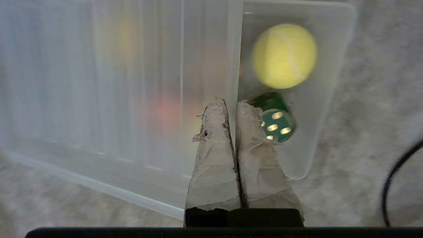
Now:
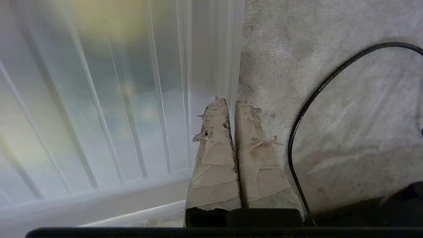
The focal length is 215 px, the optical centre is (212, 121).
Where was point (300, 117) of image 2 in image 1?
[401, 165]
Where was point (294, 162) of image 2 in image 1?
[389, 209]
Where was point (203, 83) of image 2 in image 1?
[315, 120]
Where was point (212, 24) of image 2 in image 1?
[332, 80]
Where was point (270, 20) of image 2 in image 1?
[380, 80]
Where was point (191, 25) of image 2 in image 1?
[317, 80]
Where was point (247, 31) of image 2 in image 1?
[358, 87]
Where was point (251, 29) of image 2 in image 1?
[362, 86]
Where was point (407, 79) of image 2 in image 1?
out of view
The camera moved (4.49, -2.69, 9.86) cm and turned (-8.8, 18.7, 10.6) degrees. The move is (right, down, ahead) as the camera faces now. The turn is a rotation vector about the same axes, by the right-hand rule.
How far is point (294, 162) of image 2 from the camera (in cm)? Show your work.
In image 1: (389, 209)
Lens distortion: small
With the camera's turn undone = (389, 209) rotated by (8.8, -18.7, -10.6) degrees = (297, 140)
Shift in y = 140 − 162 = -22 px
Pixels from centre = 140 − 121 = 19 px
Depth = (focal length × move down − pixels from centre × move ahead) / shift = (215 × (-2.69) − 19 × 9.86) / (-22) = (-578.35 − 187.34) / (-22) = -765.69 / (-22) = 34.8 cm
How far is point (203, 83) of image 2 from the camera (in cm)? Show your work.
In image 1: (315, 120)
Lens distortion: small
With the camera's turn undone = (315, 120) rotated by (8.8, -18.7, -10.6) degrees = (235, 77)
Shift in x = 235 − 203 = 32 px
Pixels from centre = 235 − 212 = 23 px
Depth = (focal length × move right − pixels from centre × move ahead) / shift = (215 × 4.49 − 23 × 9.86) / 32 = (965.35 − 226.78) / 32 = 738.57 / 32 = 23.1 cm
